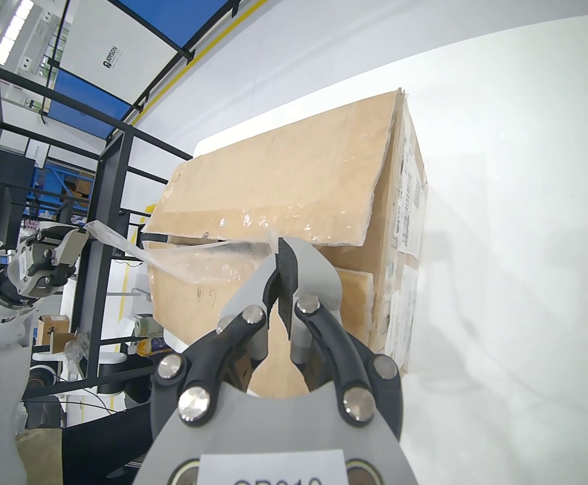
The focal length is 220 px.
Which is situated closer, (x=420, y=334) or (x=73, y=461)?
(x=420, y=334)

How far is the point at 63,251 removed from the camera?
9.79 inches

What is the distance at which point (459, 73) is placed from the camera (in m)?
0.254

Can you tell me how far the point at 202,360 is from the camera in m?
0.067

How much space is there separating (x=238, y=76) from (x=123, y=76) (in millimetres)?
1475

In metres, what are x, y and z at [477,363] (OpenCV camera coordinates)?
(0.193, 0.128, 0.217)

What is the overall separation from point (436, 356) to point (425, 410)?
6.2 cm

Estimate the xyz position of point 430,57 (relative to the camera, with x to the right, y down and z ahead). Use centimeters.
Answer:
(18.8, -24.5, 27.6)

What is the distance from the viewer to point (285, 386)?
0.158 m

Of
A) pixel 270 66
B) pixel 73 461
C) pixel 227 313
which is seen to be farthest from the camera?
pixel 270 66

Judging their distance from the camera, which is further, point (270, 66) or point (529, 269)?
point (270, 66)

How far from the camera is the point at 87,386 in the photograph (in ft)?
1.744

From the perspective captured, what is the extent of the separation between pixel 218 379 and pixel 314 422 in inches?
1.13

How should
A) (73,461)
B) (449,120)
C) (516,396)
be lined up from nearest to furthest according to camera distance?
(516,396) → (449,120) → (73,461)

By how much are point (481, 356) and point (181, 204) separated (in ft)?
1.220

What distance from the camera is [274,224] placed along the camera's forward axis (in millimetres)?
165

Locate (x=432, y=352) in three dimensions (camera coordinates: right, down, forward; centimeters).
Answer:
(16.0, 12.8, 24.3)

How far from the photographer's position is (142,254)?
0.880 feet

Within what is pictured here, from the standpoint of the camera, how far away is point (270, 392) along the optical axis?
16.7 cm

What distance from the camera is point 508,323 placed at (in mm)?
207

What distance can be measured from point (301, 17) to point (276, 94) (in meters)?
0.580

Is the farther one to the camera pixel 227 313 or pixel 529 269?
pixel 529 269

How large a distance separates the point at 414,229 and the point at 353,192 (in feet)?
0.370
